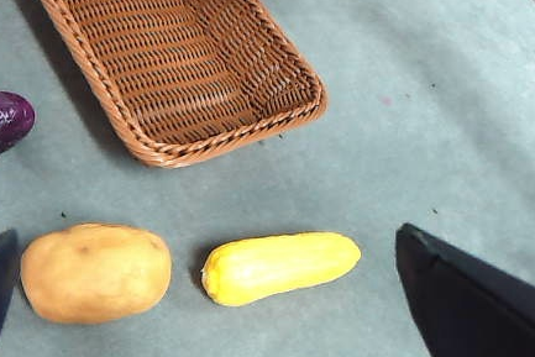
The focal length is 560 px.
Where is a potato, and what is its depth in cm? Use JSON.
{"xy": [96, 272], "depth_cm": 32.5}
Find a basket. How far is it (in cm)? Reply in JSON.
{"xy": [163, 20], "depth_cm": 55.2}
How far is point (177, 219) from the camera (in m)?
0.431
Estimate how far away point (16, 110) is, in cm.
39.4
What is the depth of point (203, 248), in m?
0.424
